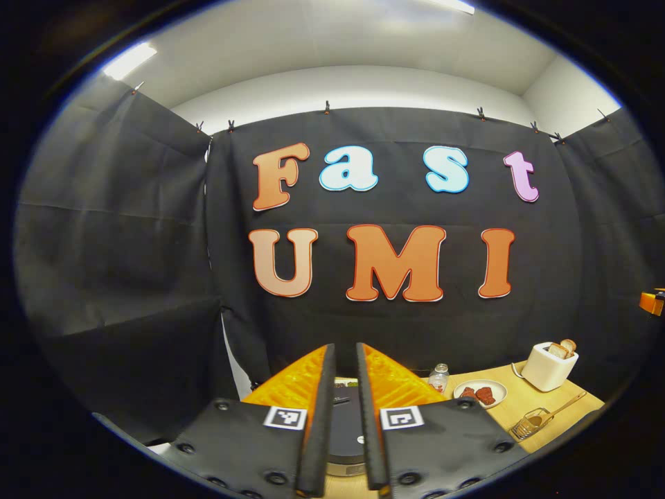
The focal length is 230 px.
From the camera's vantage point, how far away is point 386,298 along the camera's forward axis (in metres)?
0.778

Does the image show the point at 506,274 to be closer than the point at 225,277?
Yes

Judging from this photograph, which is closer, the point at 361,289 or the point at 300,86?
the point at 361,289

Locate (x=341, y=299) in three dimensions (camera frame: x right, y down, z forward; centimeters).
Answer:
(3.5, 21.3, 81.9)

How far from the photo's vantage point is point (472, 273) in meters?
0.712

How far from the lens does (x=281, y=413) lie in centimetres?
5.5

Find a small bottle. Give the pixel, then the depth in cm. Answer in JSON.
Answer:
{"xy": [438, 378], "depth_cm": 48.5}

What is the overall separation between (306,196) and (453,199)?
1.896 feet

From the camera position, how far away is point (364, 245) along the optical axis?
0.793 m

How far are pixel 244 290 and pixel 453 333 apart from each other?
936 mm

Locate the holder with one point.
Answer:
(526, 424)

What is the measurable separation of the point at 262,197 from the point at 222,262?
394 millimetres

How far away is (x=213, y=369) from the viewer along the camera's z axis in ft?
2.616

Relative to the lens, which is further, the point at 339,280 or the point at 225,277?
the point at 225,277

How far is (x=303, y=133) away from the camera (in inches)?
34.78

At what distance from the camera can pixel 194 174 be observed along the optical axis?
2.853 ft

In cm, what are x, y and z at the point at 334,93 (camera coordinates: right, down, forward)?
(0.2, -93.9, 90.4)

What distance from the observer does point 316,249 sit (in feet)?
2.750

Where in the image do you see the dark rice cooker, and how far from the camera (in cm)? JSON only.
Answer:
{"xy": [344, 416], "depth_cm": 36.3}

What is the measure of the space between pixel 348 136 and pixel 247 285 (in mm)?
891
